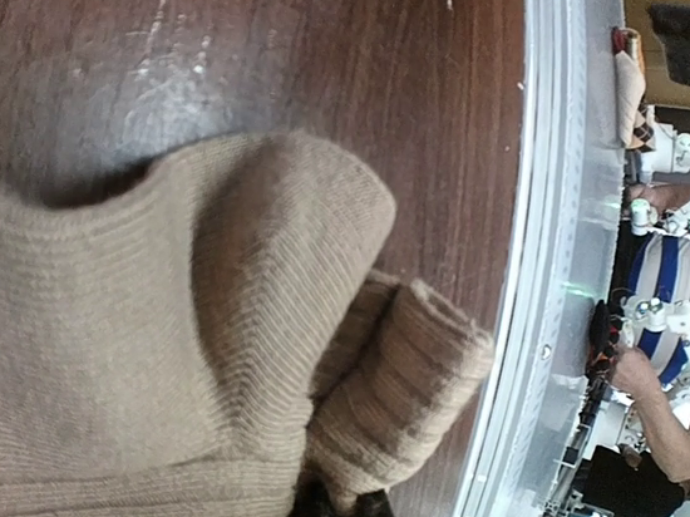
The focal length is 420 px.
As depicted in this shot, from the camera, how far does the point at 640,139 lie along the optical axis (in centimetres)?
47.8

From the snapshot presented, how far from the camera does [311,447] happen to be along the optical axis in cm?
7.9

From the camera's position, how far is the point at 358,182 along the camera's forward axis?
0.070m

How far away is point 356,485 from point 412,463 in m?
0.012

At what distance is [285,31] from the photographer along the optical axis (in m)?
0.069

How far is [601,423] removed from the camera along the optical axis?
31.74 inches

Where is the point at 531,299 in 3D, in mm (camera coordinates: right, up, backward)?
(101, -21, -212)

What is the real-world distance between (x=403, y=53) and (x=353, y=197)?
0.051m

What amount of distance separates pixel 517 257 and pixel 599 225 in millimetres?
268

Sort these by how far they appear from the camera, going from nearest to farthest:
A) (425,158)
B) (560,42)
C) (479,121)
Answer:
(425,158), (479,121), (560,42)

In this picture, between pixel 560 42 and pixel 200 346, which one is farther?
pixel 560 42

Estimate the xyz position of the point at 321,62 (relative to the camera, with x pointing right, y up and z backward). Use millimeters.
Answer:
(-4, 39, -77)

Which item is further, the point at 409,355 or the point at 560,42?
the point at 560,42

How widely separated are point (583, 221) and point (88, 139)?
335 mm

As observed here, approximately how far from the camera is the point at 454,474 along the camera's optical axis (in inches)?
6.92

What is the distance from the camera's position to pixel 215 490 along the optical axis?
0.062 m

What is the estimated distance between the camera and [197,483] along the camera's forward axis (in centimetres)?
6.1

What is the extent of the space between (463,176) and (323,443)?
91 millimetres

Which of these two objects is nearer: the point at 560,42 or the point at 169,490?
the point at 169,490

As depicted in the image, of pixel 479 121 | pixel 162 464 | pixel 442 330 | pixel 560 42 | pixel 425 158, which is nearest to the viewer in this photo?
pixel 162 464

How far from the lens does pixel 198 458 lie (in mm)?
60

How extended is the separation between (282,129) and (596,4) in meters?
0.405

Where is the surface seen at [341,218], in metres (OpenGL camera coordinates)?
(-0.001, 0.006, -0.068)
